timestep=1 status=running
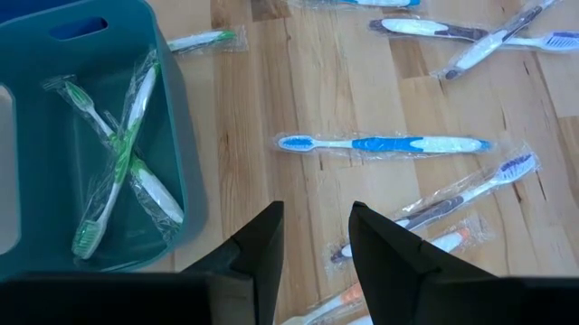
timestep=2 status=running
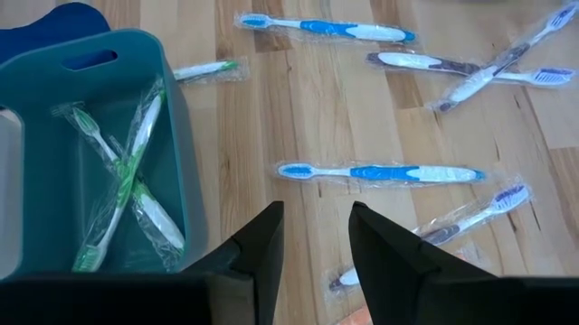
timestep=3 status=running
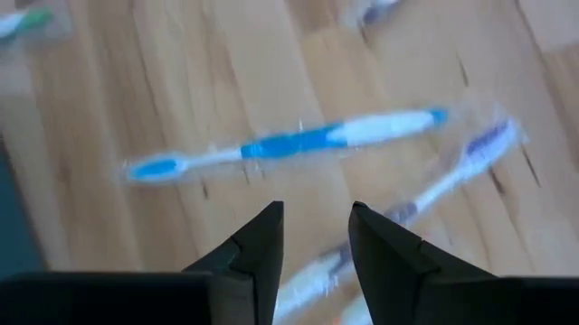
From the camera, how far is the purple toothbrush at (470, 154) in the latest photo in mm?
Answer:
Depth: 153 mm.
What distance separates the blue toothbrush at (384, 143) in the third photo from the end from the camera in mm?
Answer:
The depth is 259 mm.
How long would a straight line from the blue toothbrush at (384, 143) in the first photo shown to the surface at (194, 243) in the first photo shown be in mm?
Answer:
It's about 188 mm.
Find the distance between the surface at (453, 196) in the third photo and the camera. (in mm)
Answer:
Depth: 165 mm.
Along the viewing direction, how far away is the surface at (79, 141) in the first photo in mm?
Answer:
281 mm.
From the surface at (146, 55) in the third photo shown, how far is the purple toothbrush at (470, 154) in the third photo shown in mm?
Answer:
~202 mm
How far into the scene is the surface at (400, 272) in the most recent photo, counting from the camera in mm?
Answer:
The camera is 66 mm from the surface at (400, 272) in the most recent photo.
